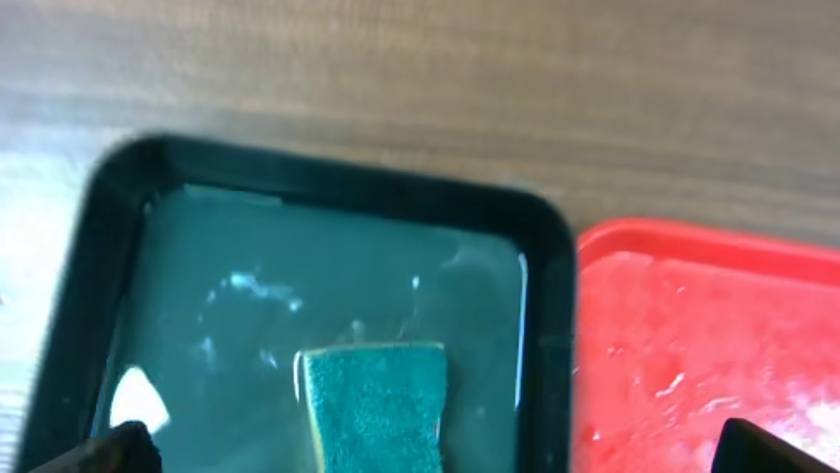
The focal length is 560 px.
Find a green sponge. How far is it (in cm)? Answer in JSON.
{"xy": [377, 442], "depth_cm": 20.4}
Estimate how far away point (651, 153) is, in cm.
29.4
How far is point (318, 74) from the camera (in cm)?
27.1
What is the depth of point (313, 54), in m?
0.27
